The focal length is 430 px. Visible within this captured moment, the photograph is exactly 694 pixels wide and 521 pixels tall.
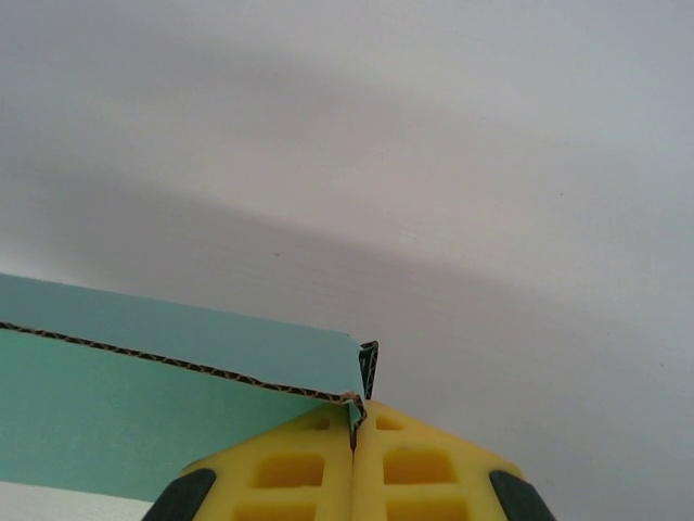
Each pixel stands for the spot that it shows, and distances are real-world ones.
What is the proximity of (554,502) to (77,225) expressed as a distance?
0.28 m

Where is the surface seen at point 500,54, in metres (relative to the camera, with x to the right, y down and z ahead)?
(0.101, -0.136, 0.280)

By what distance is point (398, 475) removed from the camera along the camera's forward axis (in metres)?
0.07

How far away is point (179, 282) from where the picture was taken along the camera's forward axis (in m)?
0.22

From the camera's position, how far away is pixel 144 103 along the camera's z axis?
0.26m

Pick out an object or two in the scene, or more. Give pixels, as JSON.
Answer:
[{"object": "paper box", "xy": [130, 402]}]

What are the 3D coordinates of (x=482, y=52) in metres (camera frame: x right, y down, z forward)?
(0.089, -0.138, 0.281)

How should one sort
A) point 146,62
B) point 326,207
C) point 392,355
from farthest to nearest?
point 146,62, point 326,207, point 392,355

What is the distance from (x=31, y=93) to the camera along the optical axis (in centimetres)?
26.7

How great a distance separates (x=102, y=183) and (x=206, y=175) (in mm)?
60

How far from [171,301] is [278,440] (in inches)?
6.48

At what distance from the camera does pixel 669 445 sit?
0.19 metres

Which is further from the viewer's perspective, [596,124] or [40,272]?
[596,124]

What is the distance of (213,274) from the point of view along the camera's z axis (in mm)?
222

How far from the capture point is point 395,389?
0.20m

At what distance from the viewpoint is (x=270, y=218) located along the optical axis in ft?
0.77

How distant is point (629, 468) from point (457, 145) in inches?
7.25

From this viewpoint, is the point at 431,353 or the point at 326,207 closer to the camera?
the point at 431,353
